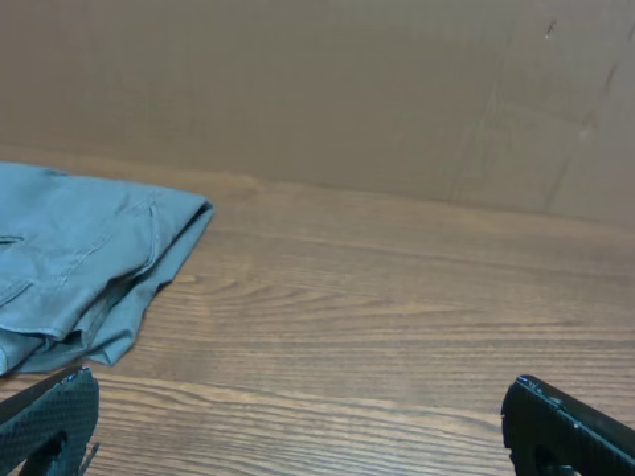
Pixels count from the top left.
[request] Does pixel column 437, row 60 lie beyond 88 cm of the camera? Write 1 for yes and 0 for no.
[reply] 0
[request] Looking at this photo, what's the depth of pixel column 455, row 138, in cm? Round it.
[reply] 58 cm
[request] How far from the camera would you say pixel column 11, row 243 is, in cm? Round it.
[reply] 35 cm
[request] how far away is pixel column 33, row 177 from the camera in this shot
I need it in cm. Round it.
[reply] 44 cm
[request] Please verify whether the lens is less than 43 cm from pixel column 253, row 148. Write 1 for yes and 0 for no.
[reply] 0
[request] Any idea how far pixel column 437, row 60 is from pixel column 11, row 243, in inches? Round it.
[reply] 20 in
